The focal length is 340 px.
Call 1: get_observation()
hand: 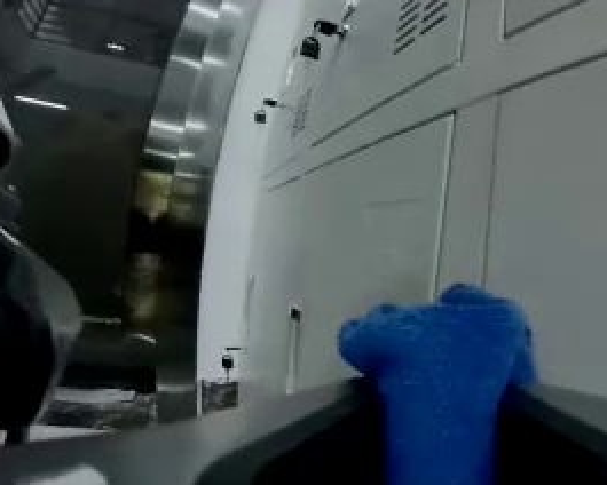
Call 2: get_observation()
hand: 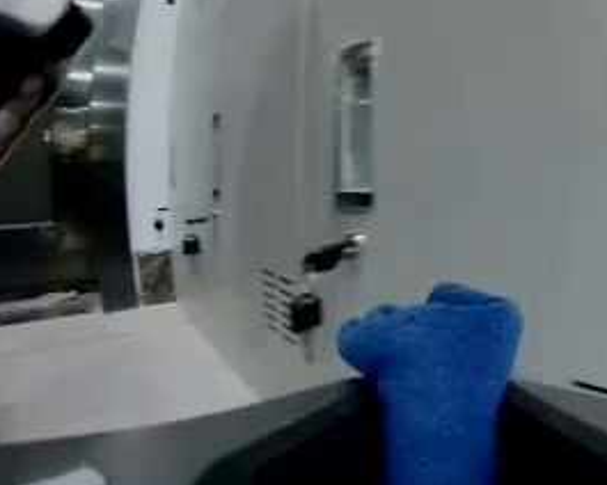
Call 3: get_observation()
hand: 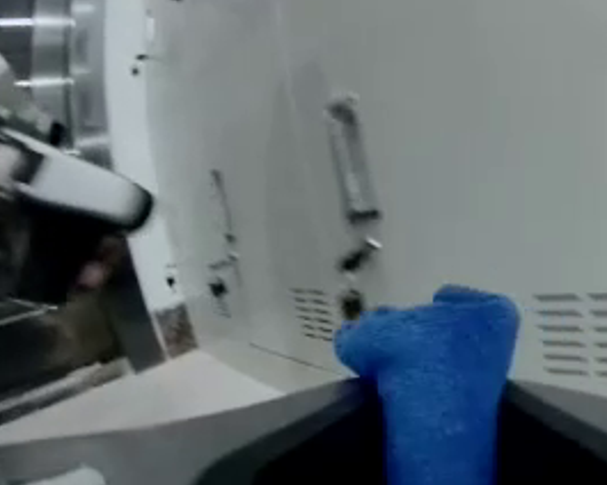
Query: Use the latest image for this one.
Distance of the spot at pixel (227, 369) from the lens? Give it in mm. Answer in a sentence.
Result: The camera is separated from the spot at pixel (227, 369) by 710 mm.
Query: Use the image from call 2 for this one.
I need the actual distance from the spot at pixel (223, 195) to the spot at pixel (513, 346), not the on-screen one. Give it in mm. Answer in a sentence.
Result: In the real scene, the spot at pixel (223, 195) and the spot at pixel (513, 346) are separated by 407 mm, point to point.
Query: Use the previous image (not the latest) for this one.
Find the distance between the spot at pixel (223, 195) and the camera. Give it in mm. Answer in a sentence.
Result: From the lens, the spot at pixel (223, 195) is about 448 mm away.
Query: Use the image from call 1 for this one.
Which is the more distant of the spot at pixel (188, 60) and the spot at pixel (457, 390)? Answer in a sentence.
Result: Comparing the spot at pixel (188, 60) with the spot at pixel (457, 390), the object at greater depth is the spot at pixel (188, 60).
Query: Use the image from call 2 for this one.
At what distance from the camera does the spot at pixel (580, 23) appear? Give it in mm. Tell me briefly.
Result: The depth of the spot at pixel (580, 23) is 90 mm.
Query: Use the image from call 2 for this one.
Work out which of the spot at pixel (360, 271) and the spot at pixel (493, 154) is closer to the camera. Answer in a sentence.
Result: The spot at pixel (360, 271) and the spot at pixel (493, 154) differ in depth, and the closer of them is the spot at pixel (493, 154).
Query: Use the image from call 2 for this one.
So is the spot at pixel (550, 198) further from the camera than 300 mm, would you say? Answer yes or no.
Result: no
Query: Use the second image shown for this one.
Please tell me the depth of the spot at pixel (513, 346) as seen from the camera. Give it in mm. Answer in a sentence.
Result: In camera coordinates, the spot at pixel (513, 346) has a depth of 82 mm.
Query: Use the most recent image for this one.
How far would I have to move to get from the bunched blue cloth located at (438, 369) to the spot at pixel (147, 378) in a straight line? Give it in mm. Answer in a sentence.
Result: The bunched blue cloth located at (438, 369) and the spot at pixel (147, 378) sit about 826 mm from each other.
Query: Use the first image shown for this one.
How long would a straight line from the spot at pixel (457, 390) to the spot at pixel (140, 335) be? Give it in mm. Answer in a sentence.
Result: The 3D distance between the spot at pixel (457, 390) and the spot at pixel (140, 335) comes to 910 mm.
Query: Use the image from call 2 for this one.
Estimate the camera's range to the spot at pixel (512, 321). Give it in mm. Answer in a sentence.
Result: The range from the camera to the spot at pixel (512, 321) is 83 mm.
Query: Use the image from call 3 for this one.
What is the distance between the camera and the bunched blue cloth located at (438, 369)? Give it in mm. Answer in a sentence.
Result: The bunched blue cloth located at (438, 369) sits 84 mm from the camera.
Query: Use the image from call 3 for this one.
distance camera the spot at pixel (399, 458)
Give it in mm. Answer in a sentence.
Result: The spot at pixel (399, 458) lies at roughly 86 mm from the camera.
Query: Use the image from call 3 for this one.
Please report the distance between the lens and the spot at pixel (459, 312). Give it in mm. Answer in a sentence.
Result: The camera is separated from the spot at pixel (459, 312) by 89 mm.
